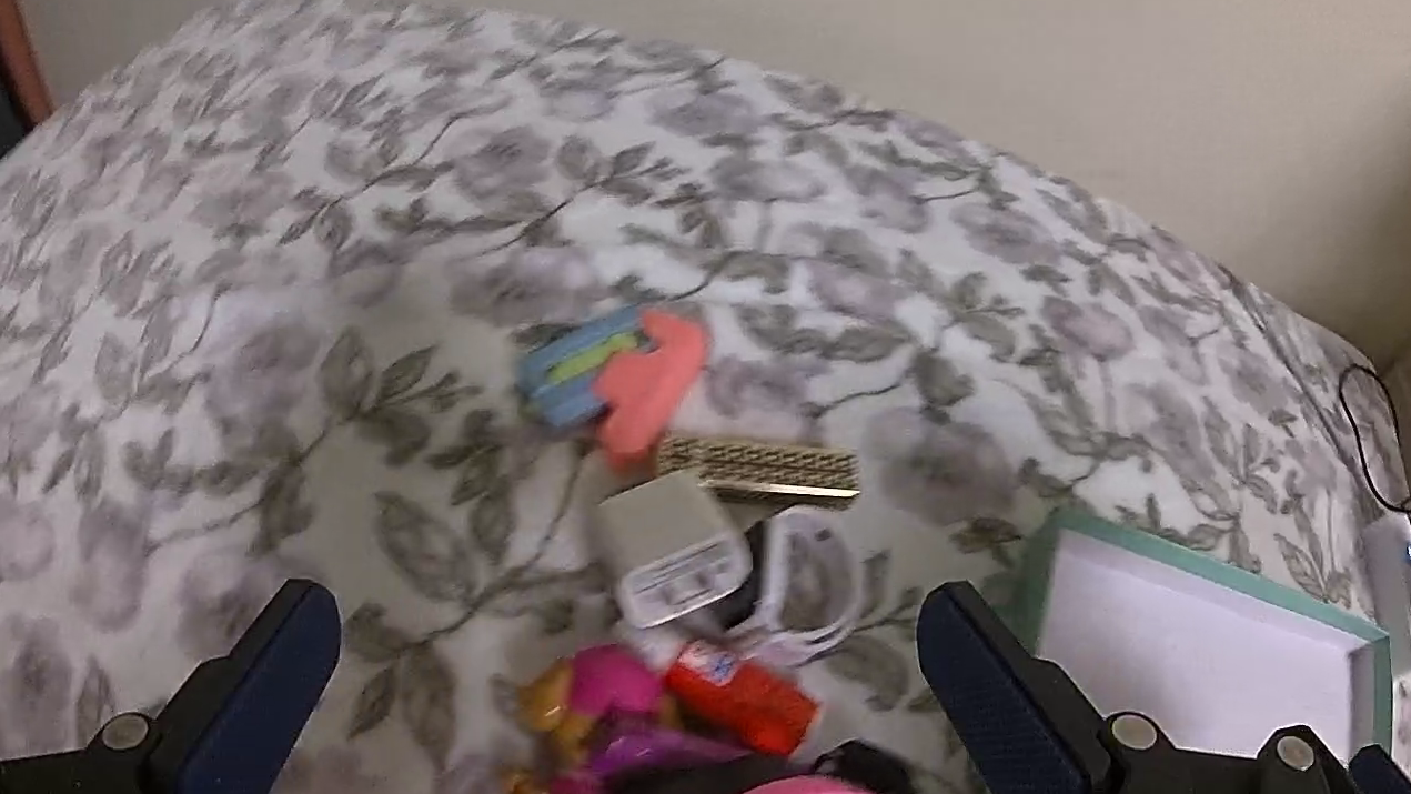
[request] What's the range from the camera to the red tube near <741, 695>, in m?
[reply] Approximately 0.203 meters.
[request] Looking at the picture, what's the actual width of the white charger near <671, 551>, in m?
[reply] Approximately 0.042 meters.
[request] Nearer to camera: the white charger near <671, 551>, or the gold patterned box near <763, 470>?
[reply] The white charger.
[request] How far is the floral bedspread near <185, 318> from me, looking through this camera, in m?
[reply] Approximately 0.309 meters.
